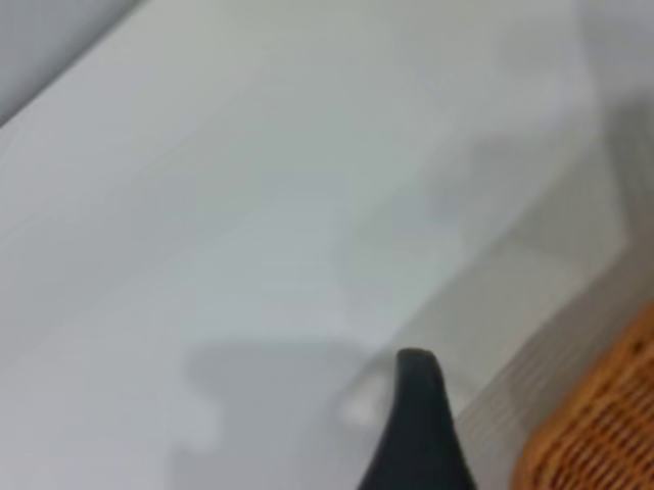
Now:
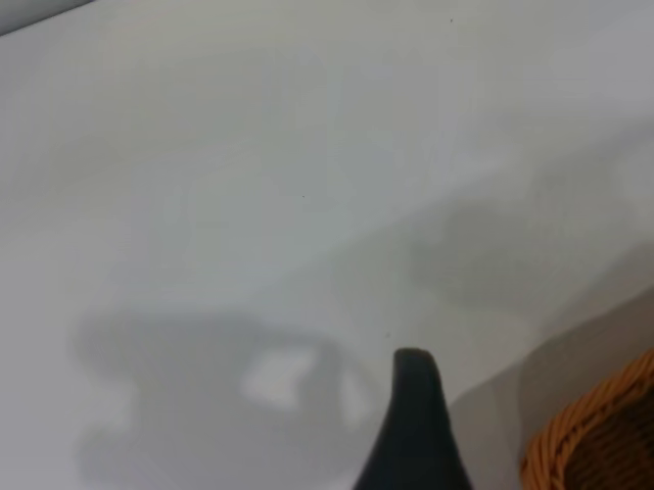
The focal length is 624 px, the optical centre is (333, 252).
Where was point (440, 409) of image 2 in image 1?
on the gripper
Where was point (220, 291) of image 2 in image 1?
[167, 393]
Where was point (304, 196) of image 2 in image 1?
[224, 270]
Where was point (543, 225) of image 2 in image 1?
[474, 221]
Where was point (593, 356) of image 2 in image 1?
[565, 342]
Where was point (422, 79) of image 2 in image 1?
[309, 112]
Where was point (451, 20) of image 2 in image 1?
[321, 43]
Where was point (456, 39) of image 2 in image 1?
[331, 60]
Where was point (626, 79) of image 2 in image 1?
[520, 40]
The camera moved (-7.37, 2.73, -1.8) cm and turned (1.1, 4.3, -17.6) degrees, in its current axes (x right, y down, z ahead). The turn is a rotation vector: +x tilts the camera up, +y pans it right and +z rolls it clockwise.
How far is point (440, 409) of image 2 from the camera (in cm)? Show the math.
Match in image 1: it moves with the camera, so can't triangulate
Depth by eye: about 9.9 cm
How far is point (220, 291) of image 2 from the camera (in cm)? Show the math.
Match in image 1: (167, 393)
Lens distortion: small
Without the rotation = (167, 393) rotated by (-1.1, -4.3, 17.6) degrees = (78, 343)
Disparity in x = 78 - 220 = -142 px
Pixels from centre = 78 - 333 = -255 px
Depth = (focal length * move right - pixels from centre * move ahead) / disparity = (624 * (-7.37) - (-255) * (-1.8)) / (-142) = (-4598.88 - 459) / (-142) = -5057.88 / (-142) = 35.6 cm
